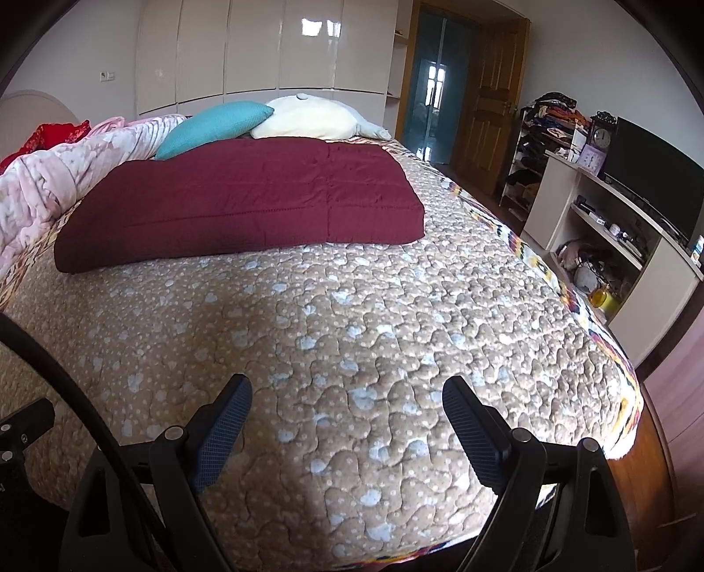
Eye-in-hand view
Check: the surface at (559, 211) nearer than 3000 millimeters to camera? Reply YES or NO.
YES
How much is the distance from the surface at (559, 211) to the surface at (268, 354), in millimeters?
about 1728 millimeters
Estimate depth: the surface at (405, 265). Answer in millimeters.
about 291 millimeters
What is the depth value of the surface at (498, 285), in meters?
about 0.277 meters
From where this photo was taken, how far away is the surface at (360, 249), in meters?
about 0.301 meters
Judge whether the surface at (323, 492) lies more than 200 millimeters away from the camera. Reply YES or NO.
NO
